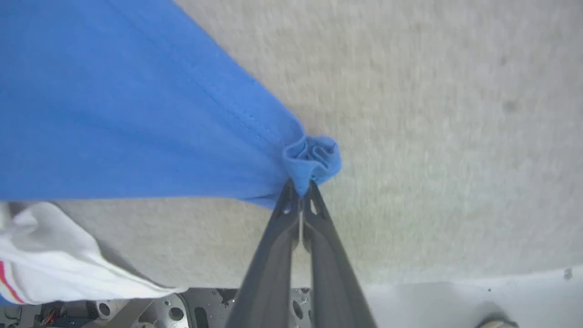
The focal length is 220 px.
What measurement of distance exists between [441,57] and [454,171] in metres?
0.06

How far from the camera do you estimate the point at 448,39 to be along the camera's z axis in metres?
0.09

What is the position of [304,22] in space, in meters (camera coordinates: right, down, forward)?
(0.005, -0.055, 0.087)

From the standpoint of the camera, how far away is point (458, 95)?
9.8 cm

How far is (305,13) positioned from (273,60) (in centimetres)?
2.1

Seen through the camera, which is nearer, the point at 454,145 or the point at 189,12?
the point at 189,12

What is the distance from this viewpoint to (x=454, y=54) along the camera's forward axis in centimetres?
9.0

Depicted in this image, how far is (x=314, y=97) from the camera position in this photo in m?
0.10

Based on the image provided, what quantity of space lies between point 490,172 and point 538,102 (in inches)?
1.49

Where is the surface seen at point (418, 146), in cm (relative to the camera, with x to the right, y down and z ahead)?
(6.3, -0.8, 11.0)

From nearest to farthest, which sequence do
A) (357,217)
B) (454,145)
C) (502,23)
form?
(502,23) → (454,145) → (357,217)

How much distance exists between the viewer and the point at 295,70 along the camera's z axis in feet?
0.32

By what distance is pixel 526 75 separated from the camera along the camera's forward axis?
9.3cm

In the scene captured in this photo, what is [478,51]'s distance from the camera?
0.296 ft

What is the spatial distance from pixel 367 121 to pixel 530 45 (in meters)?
0.07

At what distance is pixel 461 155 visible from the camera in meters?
0.11

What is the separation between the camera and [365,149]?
0.11 metres

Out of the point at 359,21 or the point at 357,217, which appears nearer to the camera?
the point at 359,21

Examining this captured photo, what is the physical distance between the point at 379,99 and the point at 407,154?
3.3 cm

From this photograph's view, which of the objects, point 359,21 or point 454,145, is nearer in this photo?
point 359,21

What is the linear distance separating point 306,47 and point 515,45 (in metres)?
0.09

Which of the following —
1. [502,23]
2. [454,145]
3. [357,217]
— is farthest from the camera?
[357,217]

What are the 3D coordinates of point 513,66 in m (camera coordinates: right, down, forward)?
(0.095, -0.041, 0.092)
